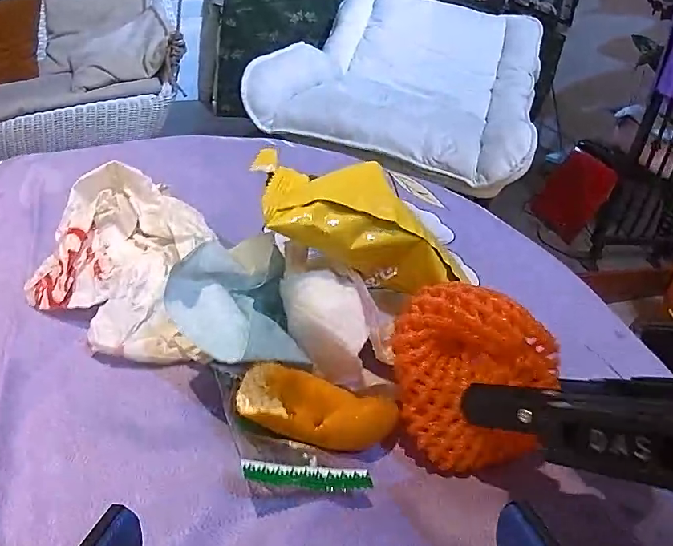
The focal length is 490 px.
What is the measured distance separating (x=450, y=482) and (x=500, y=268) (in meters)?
0.183

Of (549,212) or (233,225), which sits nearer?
(233,225)

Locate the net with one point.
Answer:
[466,378]

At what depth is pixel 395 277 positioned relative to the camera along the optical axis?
22.2 cm

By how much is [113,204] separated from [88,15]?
1.484m

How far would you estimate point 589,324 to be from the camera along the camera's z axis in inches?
11.79

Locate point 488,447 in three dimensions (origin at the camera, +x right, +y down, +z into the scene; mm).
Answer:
(63, 69, 186)

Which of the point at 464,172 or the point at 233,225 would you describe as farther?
the point at 464,172

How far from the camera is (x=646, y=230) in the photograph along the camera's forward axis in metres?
1.563

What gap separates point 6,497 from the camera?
0.143m

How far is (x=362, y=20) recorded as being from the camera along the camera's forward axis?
5.677 feet

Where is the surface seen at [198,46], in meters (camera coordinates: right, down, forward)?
(-0.651, -1.145, 2.191)

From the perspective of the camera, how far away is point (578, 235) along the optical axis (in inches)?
63.36

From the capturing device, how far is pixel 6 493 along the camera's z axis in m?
0.144

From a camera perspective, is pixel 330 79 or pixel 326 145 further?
pixel 330 79

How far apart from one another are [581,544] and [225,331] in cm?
17.3

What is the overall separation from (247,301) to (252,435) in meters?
0.056

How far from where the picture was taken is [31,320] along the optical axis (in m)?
0.222
